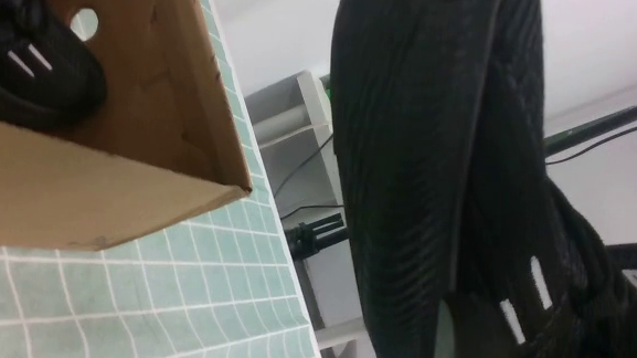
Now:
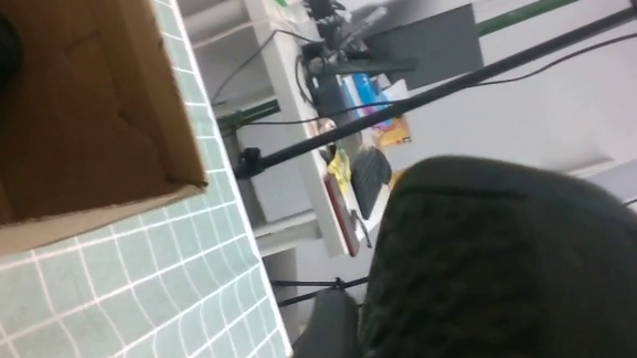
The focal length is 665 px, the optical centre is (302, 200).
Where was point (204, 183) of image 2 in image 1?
[248, 189]
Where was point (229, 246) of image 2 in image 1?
[279, 302]
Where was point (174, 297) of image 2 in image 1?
[224, 329]
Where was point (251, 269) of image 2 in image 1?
[299, 327]
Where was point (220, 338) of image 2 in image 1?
out of view
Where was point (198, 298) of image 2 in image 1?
[246, 336]
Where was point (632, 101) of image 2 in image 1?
out of view
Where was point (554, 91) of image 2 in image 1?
[620, 208]
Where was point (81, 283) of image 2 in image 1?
[141, 292]
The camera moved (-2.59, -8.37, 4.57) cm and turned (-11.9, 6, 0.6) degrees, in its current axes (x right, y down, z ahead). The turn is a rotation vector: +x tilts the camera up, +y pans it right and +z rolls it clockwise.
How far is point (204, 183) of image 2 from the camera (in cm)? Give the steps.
Match in image 1: (248, 189)
Lens distortion: small
Without the rotation = (248, 189) rotated by (11.9, -6, -0.6) degrees = (174, 48)
Disparity in y = 48 − 183 = -135 px
Pixels from centre = 48 − 200 = -152 px
Depth = (focal length × move down − pixels from centre × move ahead) / disparity = (665 × (-8.37) − (-152) × 4.57) / (-135) = (-5566.05 − (-694.64)) / (-135) = -4871.41 / (-135) = 36.1 cm
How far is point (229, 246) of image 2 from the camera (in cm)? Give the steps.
Match in image 1: (279, 302)
Lens distortion: small
Without the rotation = (279, 302) rotated by (11.9, -6, -0.6) degrees = (209, 164)
Disparity in y = 164 − 246 = -82 px
Pixels from centre = 164 − 200 = -36 px
Depth = (focal length × move down − pixels from centre × move ahead) / disparity = (665 × (-8.37) − (-36) × 4.57) / (-82) = (-5566.05 − (-164.52)) / (-82) = -5401.53 / (-82) = 65.9 cm
